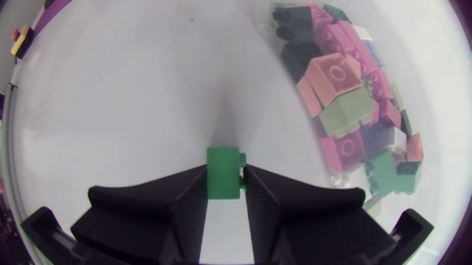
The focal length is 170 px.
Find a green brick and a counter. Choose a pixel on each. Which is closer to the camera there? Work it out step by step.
Green brick: pixel (223, 173), depth ~ 9.7 cm
Counter: pixel (126, 96), depth ~ 13.3 cm
Depths: 9.7 < 13.3
Closer: green brick
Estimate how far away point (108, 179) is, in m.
0.116
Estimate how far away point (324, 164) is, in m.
0.127
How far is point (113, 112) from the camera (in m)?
0.129
